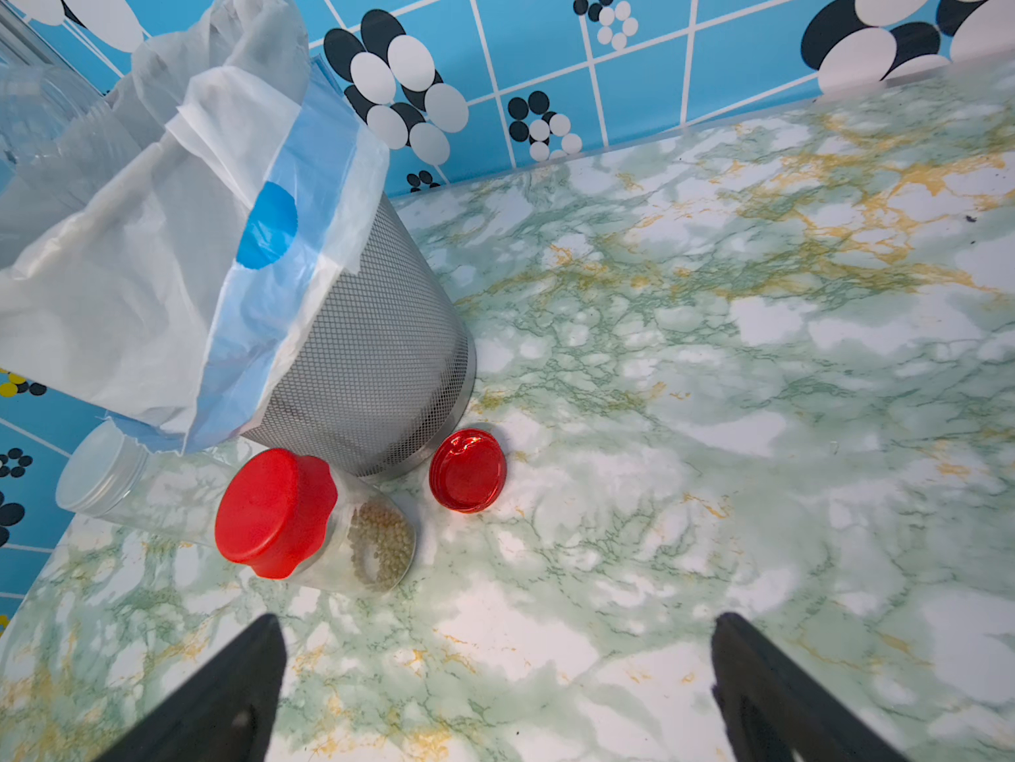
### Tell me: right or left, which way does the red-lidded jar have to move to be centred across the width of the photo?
right

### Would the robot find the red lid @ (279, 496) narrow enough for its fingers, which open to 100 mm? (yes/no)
Yes

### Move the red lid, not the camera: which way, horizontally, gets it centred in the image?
right

